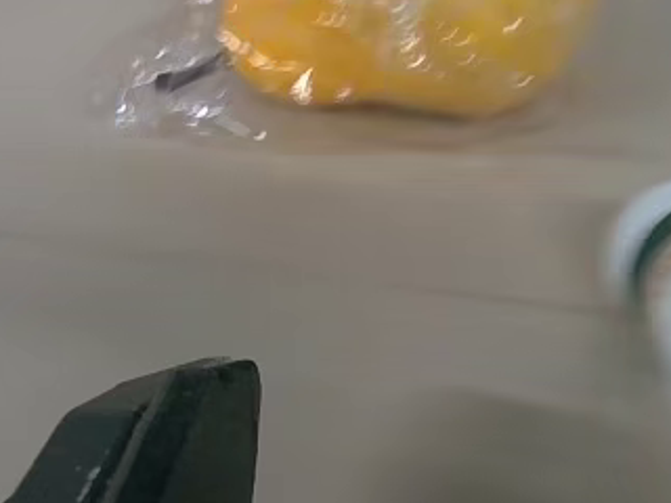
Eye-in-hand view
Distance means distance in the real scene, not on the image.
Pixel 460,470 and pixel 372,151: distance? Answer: 8.1 centimeters.
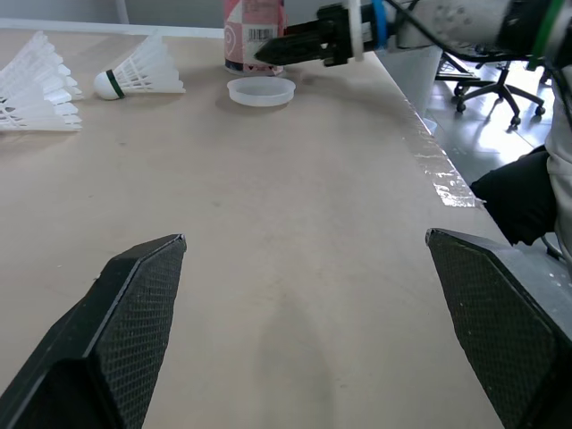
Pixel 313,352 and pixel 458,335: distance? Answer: 6.9 centimeters.
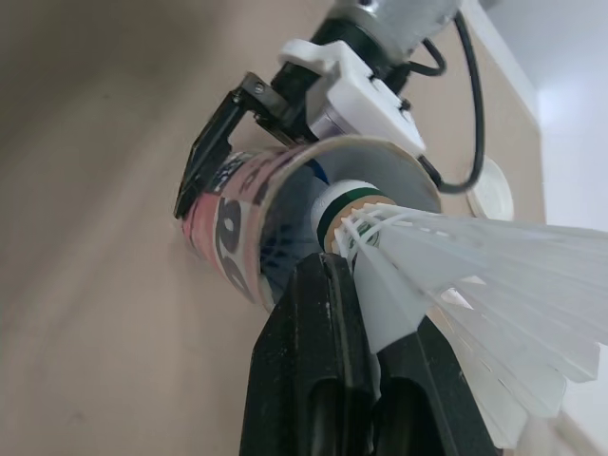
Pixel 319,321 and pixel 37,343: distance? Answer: 16.8 centimeters.
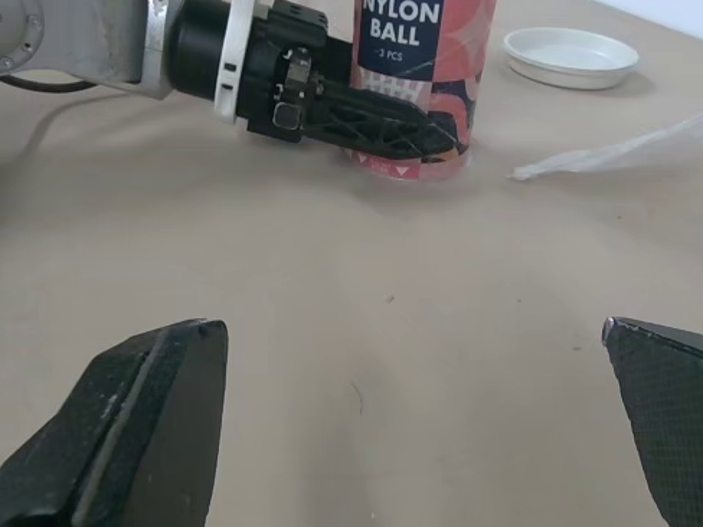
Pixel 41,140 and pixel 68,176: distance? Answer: 4.5 centimeters.
